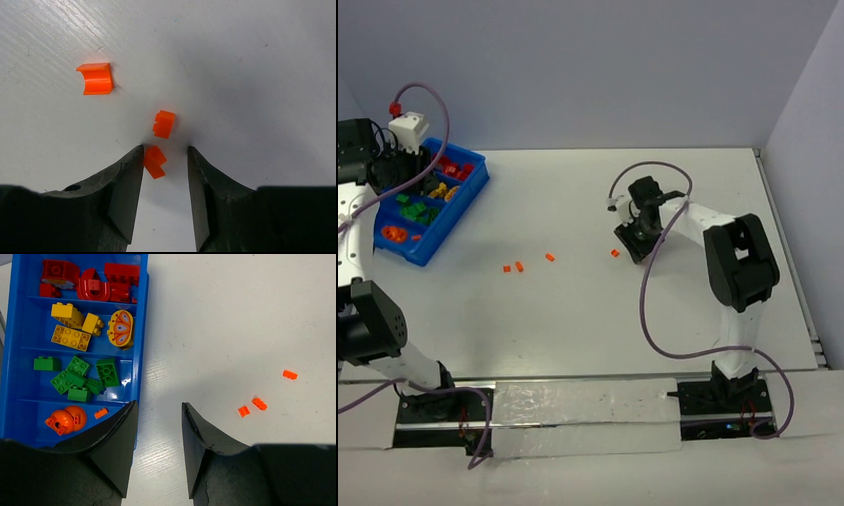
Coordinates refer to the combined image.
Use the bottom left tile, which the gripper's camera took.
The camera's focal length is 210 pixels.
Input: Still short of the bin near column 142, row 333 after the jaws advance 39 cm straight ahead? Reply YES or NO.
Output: NO.
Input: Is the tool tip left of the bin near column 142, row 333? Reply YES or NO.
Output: NO.
